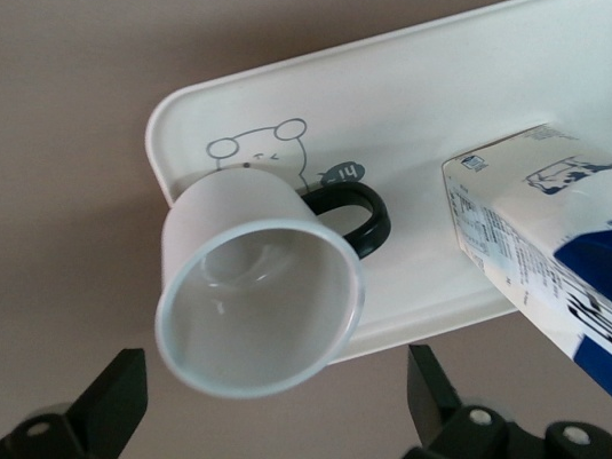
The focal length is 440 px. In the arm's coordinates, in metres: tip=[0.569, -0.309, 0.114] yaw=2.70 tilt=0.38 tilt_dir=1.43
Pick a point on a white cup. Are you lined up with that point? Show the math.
White cup: at (247, 300)
Spot straight below the gripper: (265, 200)
Error right in the picture ~ -0.016 m
Error up in the picture ~ -0.052 m
Picture right, in the arm's axes = (cos(yaw), sin(yaw)) = (cos(2.70), sin(2.70)) = (-0.904, 0.427)
Picture up, in the arm's axes = (-sin(yaw), cos(yaw)) = (-0.427, -0.904)
Move = error right * picture right + error up * picture up = -0.016 * (-0.904, 0.427) + (-0.052) * (-0.427, -0.904) = (0.037, 0.040) m
New position = tip + move = (0.569, -0.309) + (0.037, 0.040) = (0.606, -0.269) m
Length of the move = sqrt(0.037**2 + 0.040**2) = 0.054 m
Lined up (within 0.02 m)? 0.054 >= 0.02, so no
